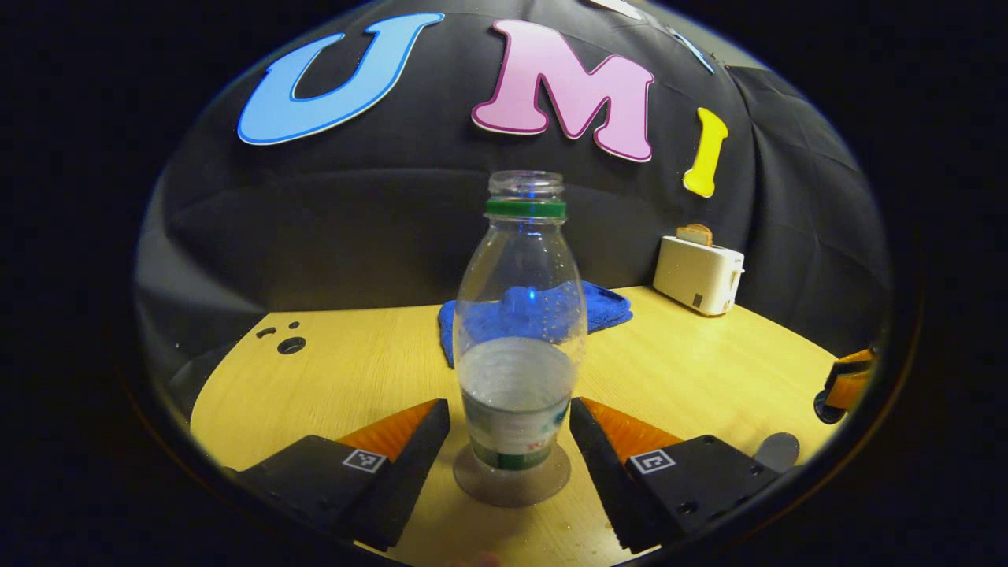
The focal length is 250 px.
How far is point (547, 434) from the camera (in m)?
0.116
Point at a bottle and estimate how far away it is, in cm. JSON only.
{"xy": [520, 327], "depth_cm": 9.5}
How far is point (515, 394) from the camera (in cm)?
10.1
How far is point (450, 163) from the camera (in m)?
0.340
